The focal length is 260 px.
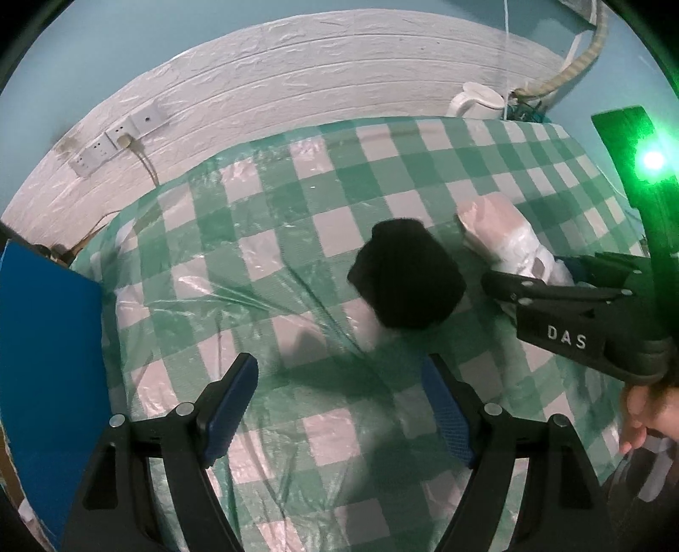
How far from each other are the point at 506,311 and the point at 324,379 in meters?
0.139

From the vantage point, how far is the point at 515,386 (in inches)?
6.02

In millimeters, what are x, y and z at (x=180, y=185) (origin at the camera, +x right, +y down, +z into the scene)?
(-136, -88, 183)

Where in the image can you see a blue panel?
(47, 353)

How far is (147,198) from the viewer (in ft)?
0.594

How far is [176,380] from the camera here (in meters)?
0.146

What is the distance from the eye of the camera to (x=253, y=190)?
193 millimetres

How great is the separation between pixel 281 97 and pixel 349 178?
0.525 meters

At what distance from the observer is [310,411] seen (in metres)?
0.152

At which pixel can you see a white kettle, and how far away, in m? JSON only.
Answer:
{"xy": [478, 102], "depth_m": 0.443}

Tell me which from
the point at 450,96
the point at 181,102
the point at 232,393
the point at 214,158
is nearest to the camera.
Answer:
the point at 232,393

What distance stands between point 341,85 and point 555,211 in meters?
0.591

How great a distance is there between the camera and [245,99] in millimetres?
491

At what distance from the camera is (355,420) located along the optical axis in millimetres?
151

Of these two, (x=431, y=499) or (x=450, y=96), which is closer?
(x=431, y=499)

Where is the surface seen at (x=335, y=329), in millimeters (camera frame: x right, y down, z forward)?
(-1, 28, 170)

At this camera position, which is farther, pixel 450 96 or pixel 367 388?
pixel 450 96

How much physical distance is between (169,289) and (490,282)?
23.1cm

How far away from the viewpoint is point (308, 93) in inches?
20.84

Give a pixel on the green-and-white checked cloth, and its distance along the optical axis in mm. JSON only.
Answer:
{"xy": [263, 238], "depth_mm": 186}
